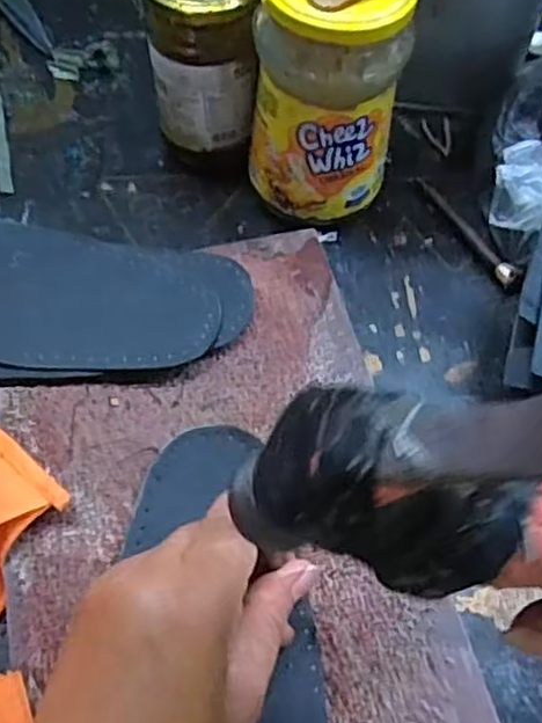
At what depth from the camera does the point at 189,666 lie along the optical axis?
9.17 inches

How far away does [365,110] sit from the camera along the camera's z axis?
384 mm

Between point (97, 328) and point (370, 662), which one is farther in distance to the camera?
point (97, 328)

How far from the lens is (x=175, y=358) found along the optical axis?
368 mm

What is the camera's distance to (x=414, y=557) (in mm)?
171

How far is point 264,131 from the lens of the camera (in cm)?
41.3

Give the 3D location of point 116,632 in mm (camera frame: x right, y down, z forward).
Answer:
(-49, 85, 238)

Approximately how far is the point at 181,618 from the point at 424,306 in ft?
0.807

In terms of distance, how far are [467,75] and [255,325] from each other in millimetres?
231

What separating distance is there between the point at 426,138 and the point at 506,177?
0.102 meters

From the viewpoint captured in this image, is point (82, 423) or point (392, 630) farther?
point (82, 423)

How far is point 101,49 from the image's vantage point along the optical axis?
0.521 meters

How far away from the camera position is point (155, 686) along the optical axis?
231 millimetres

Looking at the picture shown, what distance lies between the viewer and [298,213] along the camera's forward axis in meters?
0.435

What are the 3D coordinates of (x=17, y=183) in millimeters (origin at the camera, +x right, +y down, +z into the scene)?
(-152, -106, 457)

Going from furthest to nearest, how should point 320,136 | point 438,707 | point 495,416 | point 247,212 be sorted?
point 247,212
point 320,136
point 438,707
point 495,416

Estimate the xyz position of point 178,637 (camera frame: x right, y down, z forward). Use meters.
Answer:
(-0.029, 0.086, 0.235)

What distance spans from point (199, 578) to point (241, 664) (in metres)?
0.037

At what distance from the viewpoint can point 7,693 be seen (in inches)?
11.30

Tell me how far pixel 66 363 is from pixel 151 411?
0.048m

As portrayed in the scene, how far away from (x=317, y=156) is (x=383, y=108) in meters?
0.041

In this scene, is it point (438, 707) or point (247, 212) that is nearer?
point (438, 707)

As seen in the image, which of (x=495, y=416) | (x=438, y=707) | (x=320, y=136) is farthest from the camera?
(x=320, y=136)
